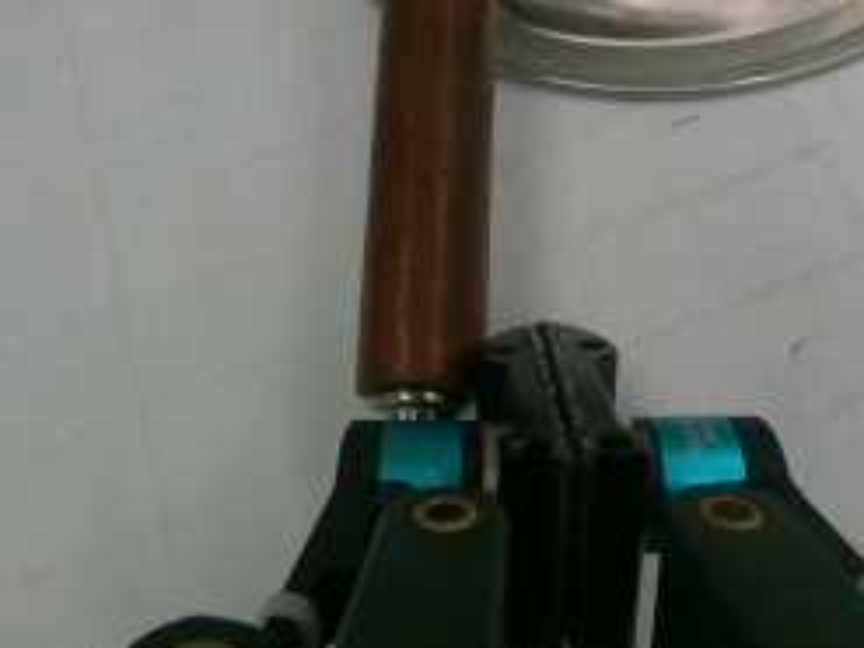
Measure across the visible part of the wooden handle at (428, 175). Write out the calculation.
Real size ~ 1.6 cm
Endpoints: (372, 172), (488, 179)
Size in pixels = sqrt((488 - 372)**2 + (179 - 172)**2) = 116 px
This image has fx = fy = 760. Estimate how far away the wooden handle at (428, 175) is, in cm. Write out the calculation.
Depth = focal length * real size / size in pixels = 760 * 1.6 / 116 = 10.5 cm
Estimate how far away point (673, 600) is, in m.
0.07
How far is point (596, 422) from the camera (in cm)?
7.9
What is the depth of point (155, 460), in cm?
12.4
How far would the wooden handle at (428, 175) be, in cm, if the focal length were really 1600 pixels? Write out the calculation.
Depth = focal length * real size / size in pixels = 1600 * 1.6 / 116 = 22.1 cm
